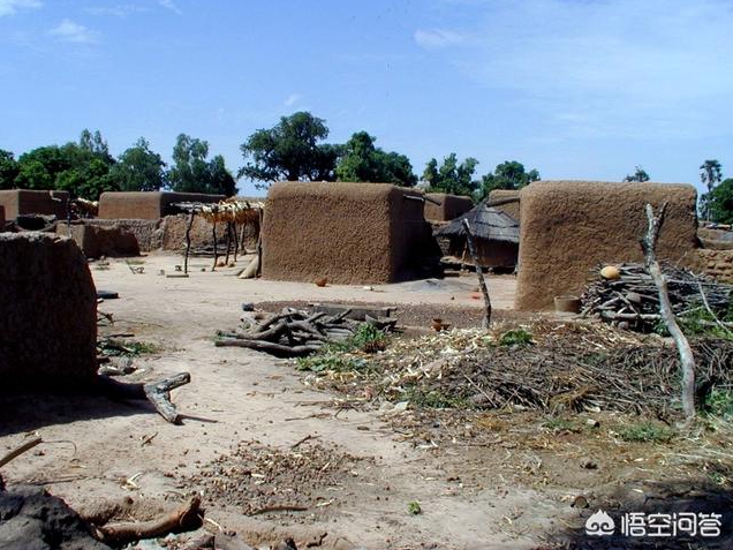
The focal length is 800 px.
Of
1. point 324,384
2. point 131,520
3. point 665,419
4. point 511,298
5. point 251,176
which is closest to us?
point 131,520

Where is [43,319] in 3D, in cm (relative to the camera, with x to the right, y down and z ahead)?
(-242, 34, 597)

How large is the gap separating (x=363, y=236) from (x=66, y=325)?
1197 centimetres

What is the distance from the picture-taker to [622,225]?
12.4 m

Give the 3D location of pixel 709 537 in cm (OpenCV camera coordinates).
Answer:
(187, 143, 436)

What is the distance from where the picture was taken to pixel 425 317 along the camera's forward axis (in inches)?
480

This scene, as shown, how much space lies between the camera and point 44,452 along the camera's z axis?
16.9 ft

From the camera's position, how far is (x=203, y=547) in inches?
158

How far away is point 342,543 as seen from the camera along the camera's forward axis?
4.18 m

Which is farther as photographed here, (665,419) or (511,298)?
(511,298)

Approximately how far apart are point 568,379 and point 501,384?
0.58 metres

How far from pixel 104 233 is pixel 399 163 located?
17.0 metres

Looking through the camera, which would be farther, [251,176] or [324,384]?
[251,176]

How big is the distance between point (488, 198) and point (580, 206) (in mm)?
8709

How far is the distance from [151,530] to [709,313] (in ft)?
25.3

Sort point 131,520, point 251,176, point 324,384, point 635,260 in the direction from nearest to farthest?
point 131,520 → point 324,384 → point 635,260 → point 251,176

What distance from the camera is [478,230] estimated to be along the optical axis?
20843 mm

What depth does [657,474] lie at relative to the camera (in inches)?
207

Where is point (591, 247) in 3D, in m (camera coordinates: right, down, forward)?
(3.53, -0.43, 12.52)

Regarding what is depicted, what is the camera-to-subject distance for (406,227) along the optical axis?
20.1m

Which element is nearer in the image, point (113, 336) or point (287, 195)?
point (113, 336)

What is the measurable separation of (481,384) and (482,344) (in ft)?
3.43

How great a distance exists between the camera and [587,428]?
20.4 feet
